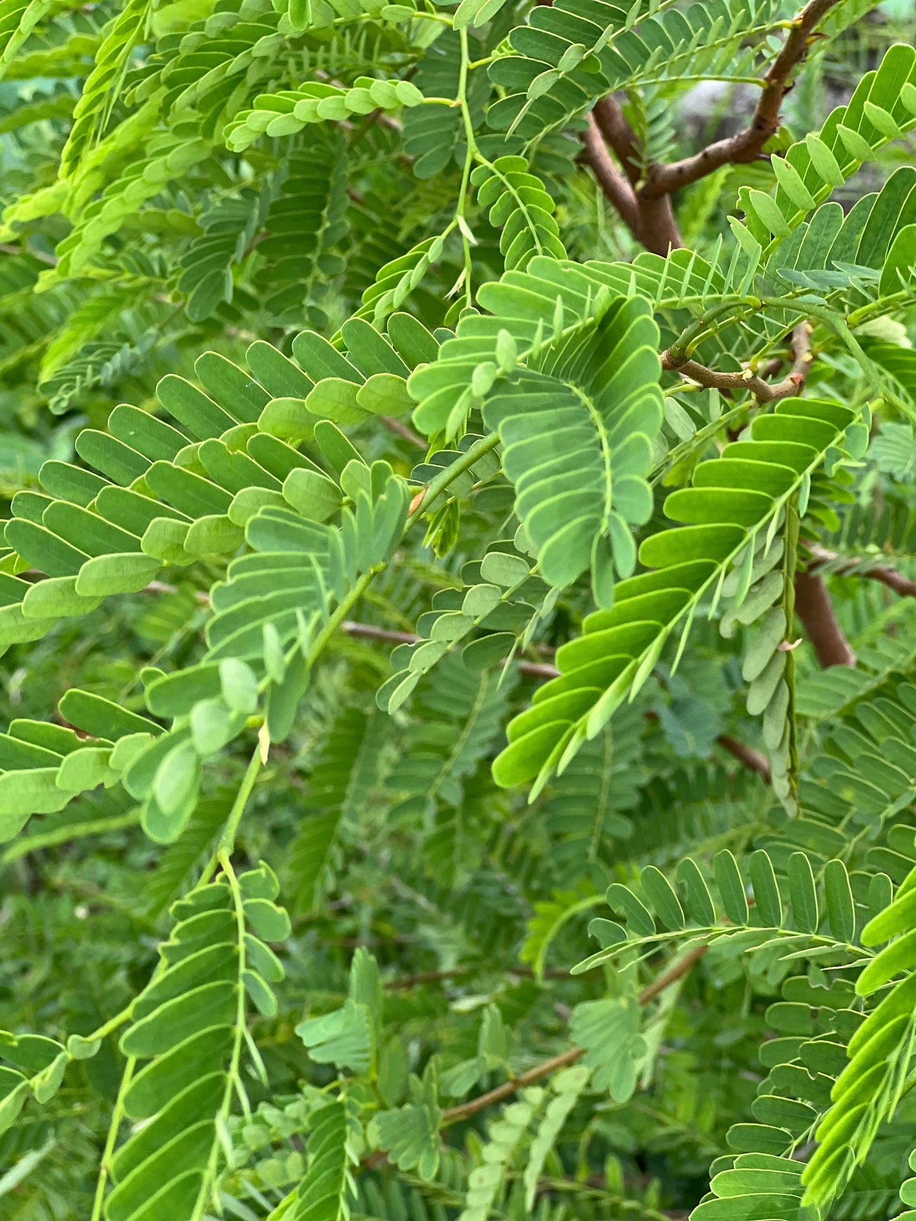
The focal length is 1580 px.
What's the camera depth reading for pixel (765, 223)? approximately 32.1 centimeters
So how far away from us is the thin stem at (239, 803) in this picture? approximately 29.4 centimeters
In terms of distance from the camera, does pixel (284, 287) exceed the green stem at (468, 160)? yes
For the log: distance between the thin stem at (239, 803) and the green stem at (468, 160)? approximately 15.9 centimeters
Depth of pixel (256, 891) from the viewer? approximately 29.3 centimeters
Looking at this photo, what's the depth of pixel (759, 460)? approximately 29.3 centimeters
